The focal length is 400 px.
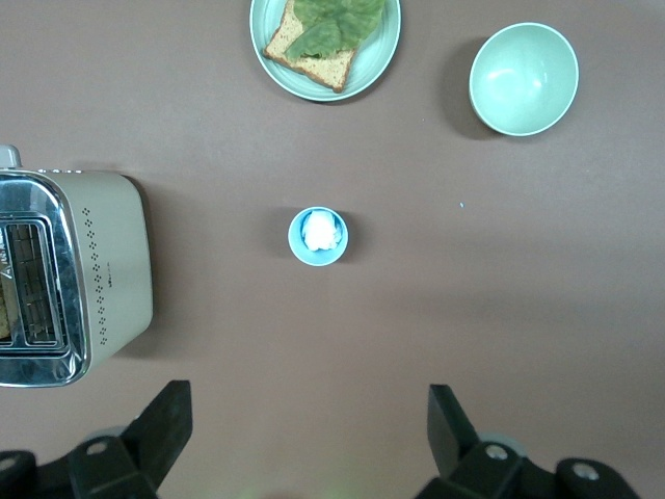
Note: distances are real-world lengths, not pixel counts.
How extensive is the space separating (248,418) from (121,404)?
0.706 ft

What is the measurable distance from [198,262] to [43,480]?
53.4 centimetres

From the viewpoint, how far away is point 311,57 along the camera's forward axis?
0.53 metres

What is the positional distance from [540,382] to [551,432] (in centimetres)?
9.3

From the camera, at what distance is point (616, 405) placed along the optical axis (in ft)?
2.08

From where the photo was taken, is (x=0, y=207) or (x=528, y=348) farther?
(x=528, y=348)

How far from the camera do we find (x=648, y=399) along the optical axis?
62.9cm

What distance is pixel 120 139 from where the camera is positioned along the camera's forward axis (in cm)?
58.5

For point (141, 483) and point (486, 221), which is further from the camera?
point (486, 221)

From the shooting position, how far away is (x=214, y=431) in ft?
2.20

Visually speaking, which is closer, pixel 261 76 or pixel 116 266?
pixel 116 266

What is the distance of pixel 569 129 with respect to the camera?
22.02 inches

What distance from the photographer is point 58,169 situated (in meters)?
0.60

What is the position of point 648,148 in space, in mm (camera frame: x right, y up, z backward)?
(439, 148, -560)

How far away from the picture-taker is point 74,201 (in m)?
0.45

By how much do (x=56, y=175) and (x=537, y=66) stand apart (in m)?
0.61

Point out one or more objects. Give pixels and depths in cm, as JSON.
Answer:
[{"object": "duller grey-blue cup", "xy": [319, 235], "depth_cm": 56.5}]

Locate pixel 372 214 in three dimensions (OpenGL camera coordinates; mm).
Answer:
(54, 58, -594)
